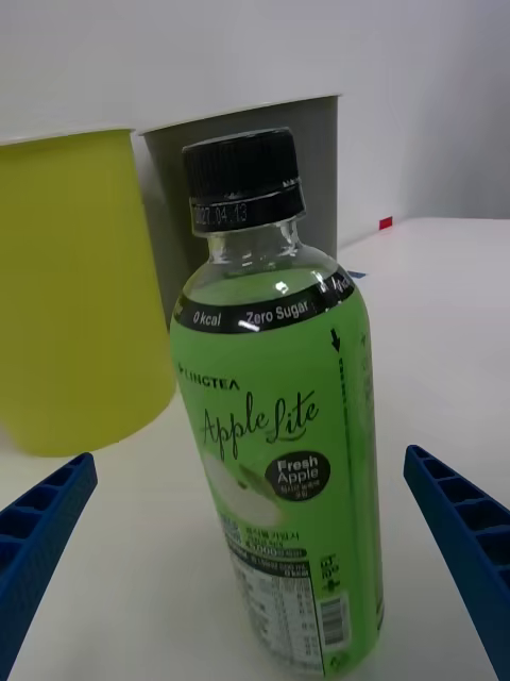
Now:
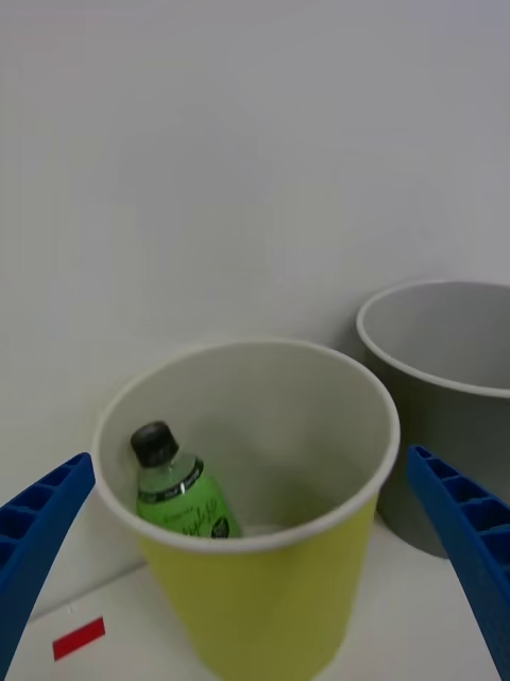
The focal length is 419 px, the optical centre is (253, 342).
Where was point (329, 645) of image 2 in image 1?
[138, 389]
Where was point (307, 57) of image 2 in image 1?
out of view
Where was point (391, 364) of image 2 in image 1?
[152, 130]
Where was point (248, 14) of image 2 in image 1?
out of view
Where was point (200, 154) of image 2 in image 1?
out of view
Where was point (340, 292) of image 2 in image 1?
[129, 122]
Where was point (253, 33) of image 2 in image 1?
out of view
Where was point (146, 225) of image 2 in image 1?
out of view
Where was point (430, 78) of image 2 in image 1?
out of view
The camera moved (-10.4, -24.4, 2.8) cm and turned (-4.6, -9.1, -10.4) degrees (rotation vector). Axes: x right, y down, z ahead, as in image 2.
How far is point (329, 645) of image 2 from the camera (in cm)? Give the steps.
Match in image 1: (138, 389)
Lens distortion: small
With the camera's turn undone = (138, 389) rotated by (4.6, 9.1, 10.4) degrees = (204, 340)
Parallax in y = 340 − 645 = -305 px
Pixels from centre = 340 − 342 = -2 px
Depth = (focal length × move down − pixels from centre × move ahead) / parallax = (419 × (-24.4) − (-2) × 2.8) / (-305) = (-10223.6 − (-5.6)) / (-305) = -10218 / (-305) = 33.5 cm
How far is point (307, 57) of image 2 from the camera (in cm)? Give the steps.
Match in image 1: out of view, so can't triangulate
Estimated depth ≈ 32.2 cm
